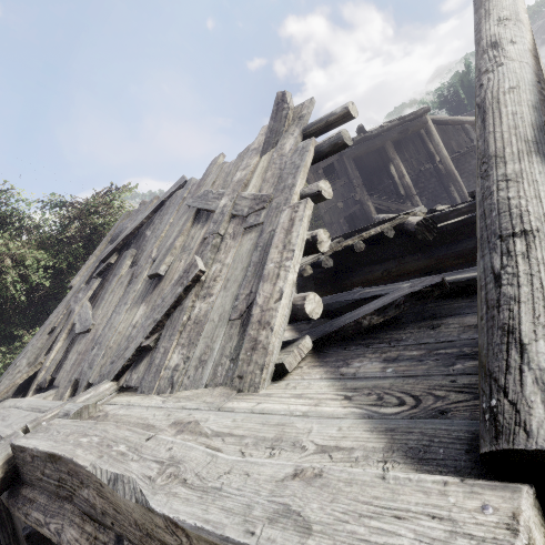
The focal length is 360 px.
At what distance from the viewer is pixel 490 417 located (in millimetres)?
1168

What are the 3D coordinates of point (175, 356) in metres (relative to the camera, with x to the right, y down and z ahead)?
(-1.01, 0.88, 3.96)

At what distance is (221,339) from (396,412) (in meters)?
2.09

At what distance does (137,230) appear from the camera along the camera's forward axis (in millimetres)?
7936

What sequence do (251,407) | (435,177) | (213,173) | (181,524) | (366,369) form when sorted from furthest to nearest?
(435,177), (213,173), (251,407), (366,369), (181,524)

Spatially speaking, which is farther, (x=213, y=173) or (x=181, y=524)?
(x=213, y=173)

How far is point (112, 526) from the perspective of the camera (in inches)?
97.0

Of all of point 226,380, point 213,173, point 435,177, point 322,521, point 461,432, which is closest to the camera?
point 322,521

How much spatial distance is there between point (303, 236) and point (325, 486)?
2.33 m

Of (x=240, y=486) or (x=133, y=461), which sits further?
(x=133, y=461)

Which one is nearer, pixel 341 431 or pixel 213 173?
pixel 341 431

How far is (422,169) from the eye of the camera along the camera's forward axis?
61.9 ft

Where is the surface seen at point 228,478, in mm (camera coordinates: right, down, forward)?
(-202, 982, 1808)

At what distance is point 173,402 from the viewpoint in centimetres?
338

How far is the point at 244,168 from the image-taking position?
5.51 m

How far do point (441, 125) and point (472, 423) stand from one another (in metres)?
21.5

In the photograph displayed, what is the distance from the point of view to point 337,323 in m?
3.22

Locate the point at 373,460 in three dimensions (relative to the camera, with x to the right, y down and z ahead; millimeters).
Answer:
(437, 793, 1542)

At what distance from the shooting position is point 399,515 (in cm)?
114

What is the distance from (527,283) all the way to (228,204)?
422 cm

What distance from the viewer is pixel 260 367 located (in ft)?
9.52

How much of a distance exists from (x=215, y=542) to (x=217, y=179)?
5.63 meters

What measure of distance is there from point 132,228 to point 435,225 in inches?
247
